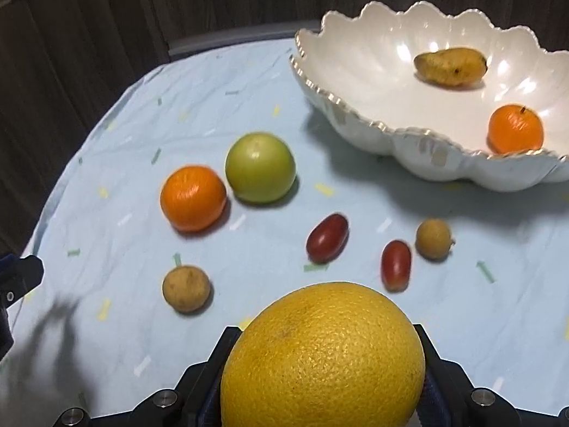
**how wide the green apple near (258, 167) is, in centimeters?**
4.6 centimeters

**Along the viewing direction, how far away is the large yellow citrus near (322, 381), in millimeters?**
71 millimeters

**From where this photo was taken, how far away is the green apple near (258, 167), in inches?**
8.0 inches

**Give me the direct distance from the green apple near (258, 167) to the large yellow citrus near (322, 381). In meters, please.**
0.157 meters

